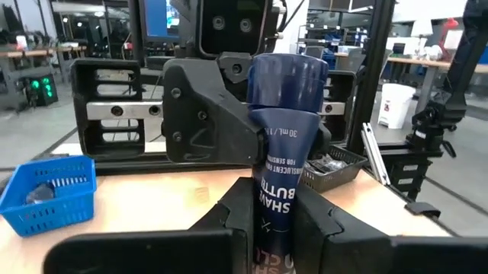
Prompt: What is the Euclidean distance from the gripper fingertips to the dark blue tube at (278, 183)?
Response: The separation between the fingertips and the dark blue tube at (278, 183) measures 2.2 centimeters.

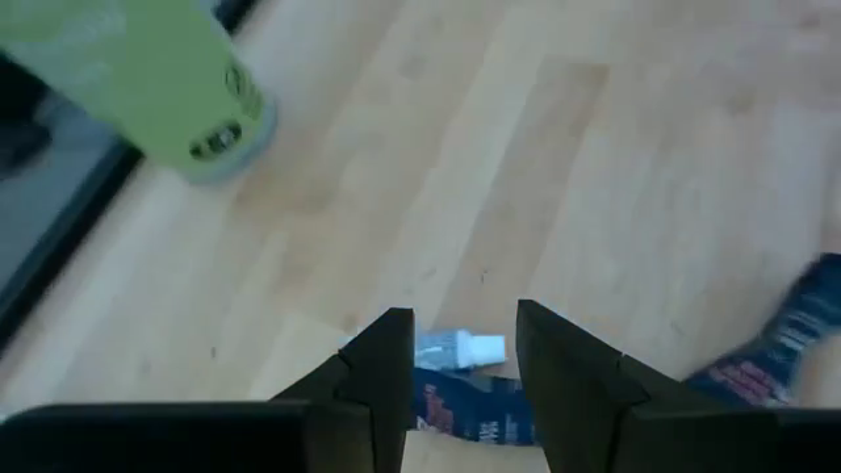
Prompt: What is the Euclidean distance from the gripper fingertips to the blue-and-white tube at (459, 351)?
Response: The separation between the fingertips and the blue-and-white tube at (459, 351) measures 14.0 centimeters.

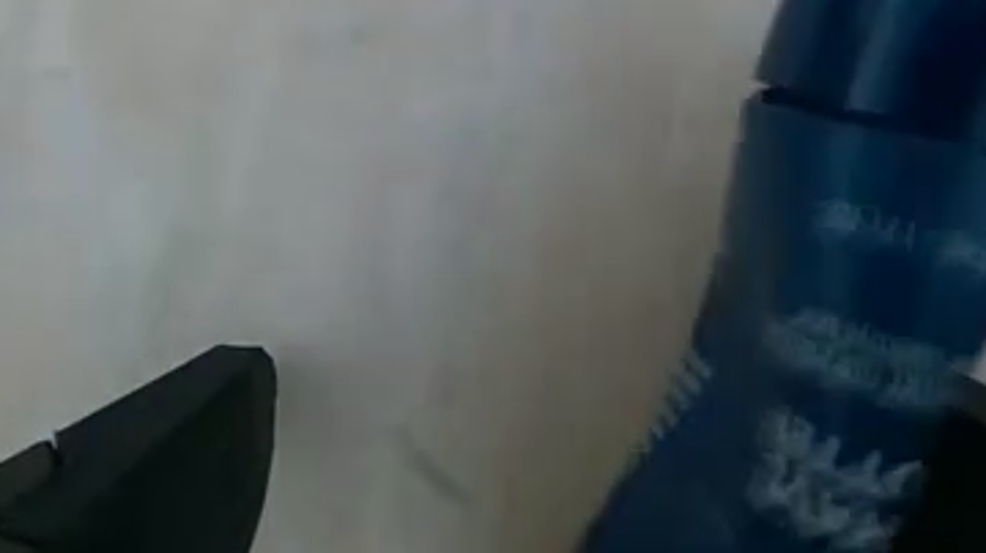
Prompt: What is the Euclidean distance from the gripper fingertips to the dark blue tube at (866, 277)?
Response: The separation between the fingertips and the dark blue tube at (866, 277) measures 4.7 centimeters.

